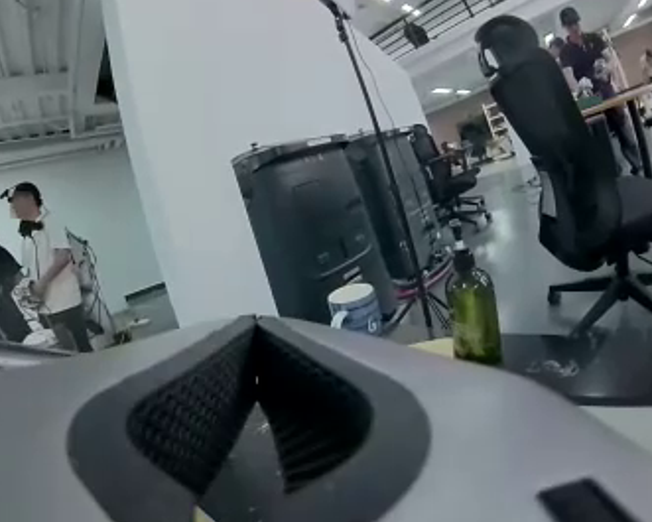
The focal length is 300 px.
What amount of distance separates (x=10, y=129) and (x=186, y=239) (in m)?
4.056

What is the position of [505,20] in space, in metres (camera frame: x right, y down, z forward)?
(0.592, -0.667, 0.678)

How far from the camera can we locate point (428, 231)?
200.6 cm

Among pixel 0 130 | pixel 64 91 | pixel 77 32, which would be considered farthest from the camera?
pixel 0 130

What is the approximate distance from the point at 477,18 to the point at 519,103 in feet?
16.875

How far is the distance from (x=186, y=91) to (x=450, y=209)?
2.933 meters

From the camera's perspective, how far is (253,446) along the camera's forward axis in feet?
1.153

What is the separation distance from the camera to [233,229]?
81.1 centimetres

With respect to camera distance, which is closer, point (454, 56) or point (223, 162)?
point (223, 162)

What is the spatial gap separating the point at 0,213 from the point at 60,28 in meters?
2.634

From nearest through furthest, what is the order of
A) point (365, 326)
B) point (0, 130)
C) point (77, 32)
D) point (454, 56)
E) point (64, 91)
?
point (365, 326), point (77, 32), point (64, 91), point (0, 130), point (454, 56)

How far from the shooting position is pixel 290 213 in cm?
114.7

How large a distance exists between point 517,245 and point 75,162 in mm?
5057

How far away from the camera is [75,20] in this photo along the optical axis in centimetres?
108.6

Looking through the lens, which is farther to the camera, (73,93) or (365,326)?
(73,93)

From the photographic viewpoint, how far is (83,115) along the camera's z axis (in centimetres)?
234.8

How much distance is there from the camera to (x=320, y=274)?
4.038ft

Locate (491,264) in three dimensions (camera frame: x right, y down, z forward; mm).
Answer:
(1117, 64, 2010)

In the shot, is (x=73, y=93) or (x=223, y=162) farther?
(x=73, y=93)

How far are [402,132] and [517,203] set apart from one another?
2.008 meters

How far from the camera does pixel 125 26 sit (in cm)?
52.7

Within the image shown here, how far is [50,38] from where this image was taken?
1.269 m

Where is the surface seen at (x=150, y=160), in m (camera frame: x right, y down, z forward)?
(-0.437, -0.238, 0.628)
